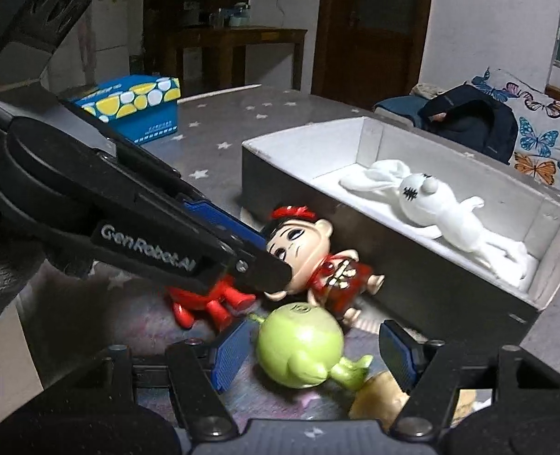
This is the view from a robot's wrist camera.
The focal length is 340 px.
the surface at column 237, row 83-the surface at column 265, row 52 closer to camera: The surface at column 265, row 52.
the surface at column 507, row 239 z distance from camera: 0.27 metres.
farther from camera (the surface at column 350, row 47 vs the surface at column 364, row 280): The surface at column 350, row 47.
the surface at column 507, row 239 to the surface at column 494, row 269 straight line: 0.04 metres.
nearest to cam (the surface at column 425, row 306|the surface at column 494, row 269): The surface at column 425, row 306.
